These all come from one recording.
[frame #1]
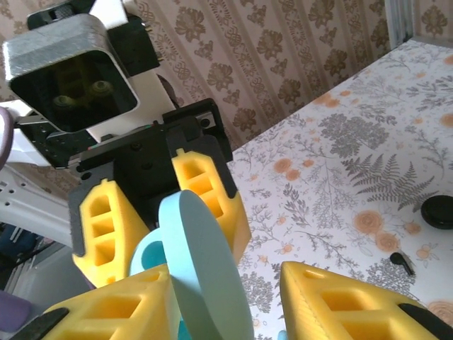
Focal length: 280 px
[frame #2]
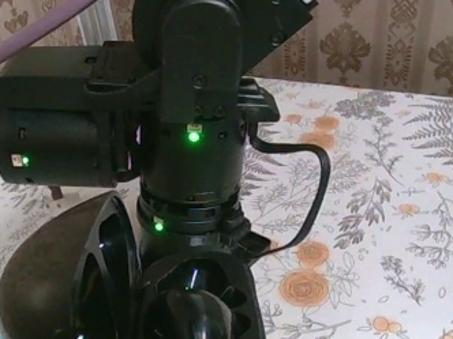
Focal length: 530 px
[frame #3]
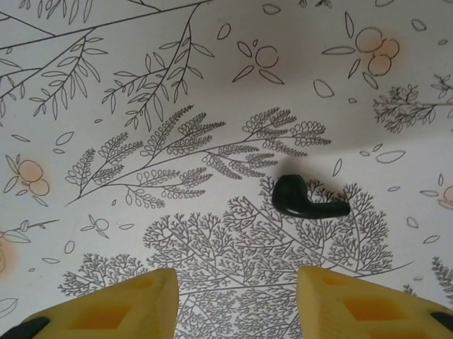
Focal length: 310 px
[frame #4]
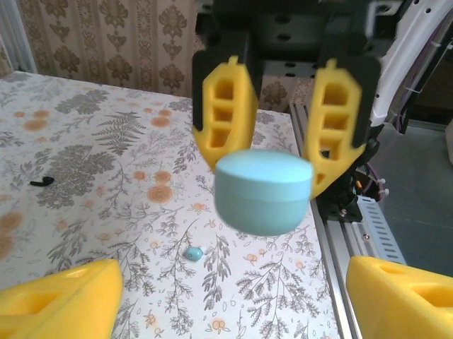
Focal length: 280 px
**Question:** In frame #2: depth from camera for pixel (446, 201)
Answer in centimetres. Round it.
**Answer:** 50

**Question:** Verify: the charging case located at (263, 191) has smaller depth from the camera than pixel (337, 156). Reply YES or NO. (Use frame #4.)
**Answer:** YES

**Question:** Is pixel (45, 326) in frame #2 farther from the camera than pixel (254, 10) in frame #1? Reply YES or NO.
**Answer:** NO

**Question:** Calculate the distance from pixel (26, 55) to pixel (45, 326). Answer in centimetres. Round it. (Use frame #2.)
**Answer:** 23

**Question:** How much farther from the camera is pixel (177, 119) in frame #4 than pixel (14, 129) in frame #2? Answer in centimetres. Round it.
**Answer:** 37

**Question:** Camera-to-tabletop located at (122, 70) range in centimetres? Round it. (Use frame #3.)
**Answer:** 12

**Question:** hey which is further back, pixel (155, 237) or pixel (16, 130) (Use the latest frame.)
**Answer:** pixel (16, 130)

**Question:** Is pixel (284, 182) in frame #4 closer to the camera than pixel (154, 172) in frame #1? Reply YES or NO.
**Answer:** YES

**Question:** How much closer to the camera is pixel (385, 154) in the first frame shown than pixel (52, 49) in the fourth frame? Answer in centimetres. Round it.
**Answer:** 23

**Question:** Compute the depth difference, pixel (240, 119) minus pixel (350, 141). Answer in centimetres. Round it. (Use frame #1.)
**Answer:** 21

